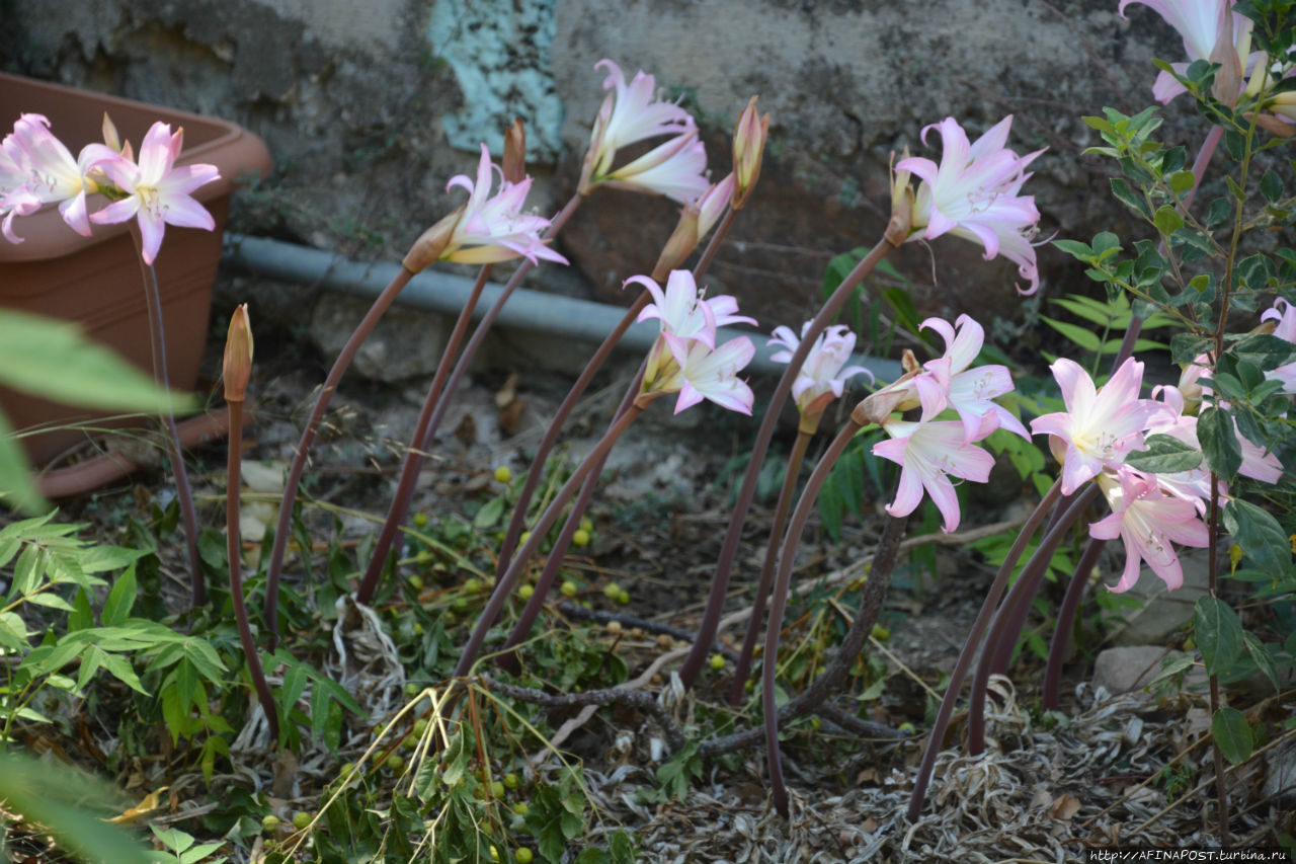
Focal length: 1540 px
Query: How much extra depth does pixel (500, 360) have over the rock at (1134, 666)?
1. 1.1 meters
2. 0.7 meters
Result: 2
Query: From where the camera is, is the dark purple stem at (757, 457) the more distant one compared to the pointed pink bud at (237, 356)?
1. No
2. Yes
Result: 2
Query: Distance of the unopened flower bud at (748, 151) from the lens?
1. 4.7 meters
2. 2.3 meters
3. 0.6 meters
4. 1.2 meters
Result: 4
